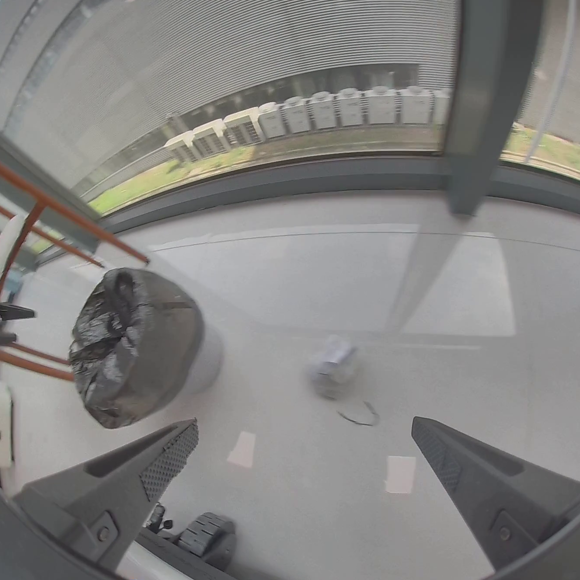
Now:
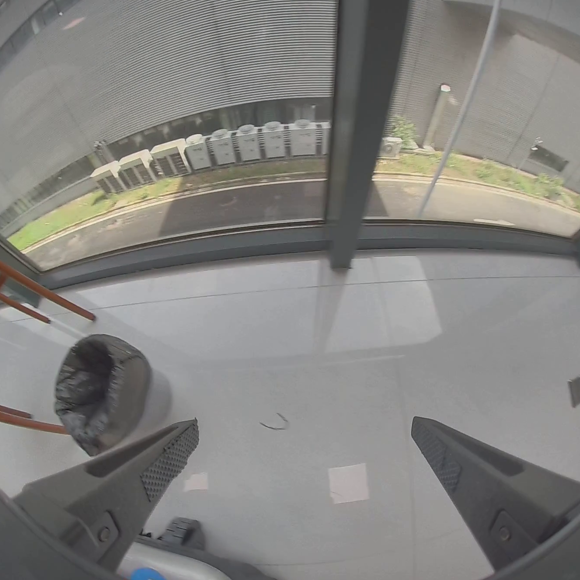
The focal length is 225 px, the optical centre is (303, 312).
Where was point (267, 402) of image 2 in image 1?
[354, 385]
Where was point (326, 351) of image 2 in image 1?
[443, 323]
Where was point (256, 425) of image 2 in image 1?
[332, 415]
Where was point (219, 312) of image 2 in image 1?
[297, 257]
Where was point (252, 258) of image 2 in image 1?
[344, 194]
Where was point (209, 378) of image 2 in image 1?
[275, 341]
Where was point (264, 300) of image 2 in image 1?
[359, 245]
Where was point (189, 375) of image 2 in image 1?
[250, 335]
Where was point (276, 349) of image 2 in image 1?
[374, 311]
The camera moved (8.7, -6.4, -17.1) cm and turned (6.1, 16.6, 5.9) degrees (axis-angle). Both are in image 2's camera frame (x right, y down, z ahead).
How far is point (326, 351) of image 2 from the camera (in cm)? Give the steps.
In image 1: (443, 323)
Lens distortion: too large to triangulate
Estimated depth ≈ 62.1 cm
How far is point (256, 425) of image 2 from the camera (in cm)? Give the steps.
In image 1: (332, 415)
Lens distortion: too large to triangulate
Estimated depth ≈ 54.6 cm
